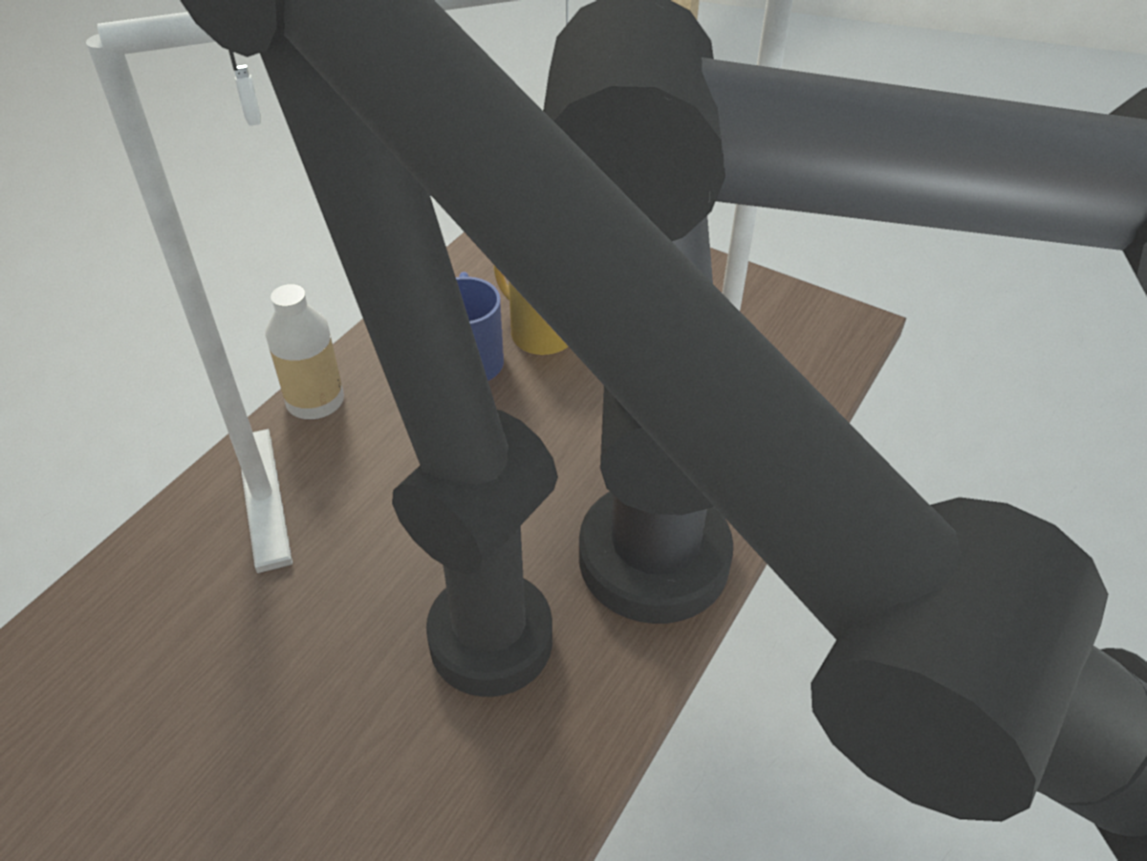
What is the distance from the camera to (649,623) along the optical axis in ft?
2.667

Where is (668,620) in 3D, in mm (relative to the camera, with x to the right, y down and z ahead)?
(78, 156, 809)

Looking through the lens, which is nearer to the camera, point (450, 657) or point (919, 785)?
point (919, 785)

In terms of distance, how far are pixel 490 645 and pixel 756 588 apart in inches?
39.63

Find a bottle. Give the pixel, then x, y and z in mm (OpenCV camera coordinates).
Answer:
[303, 355], at (-250, -69, 912)

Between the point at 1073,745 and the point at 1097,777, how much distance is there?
22 mm

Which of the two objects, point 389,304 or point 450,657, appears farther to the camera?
point 450,657

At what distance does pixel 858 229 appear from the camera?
2.386 m

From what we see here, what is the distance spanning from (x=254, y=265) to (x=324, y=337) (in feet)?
4.823

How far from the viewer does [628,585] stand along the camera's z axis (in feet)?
2.627

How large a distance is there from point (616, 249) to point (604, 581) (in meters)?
0.477

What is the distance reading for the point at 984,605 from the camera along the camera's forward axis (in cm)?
32.1

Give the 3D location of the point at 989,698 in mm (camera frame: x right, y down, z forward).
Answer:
(127, 82, 300)

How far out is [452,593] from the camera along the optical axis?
71.5 cm

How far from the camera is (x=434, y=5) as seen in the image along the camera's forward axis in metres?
0.414

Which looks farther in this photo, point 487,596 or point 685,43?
point 487,596

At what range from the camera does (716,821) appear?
55.47 inches

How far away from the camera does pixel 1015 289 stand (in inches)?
87.95
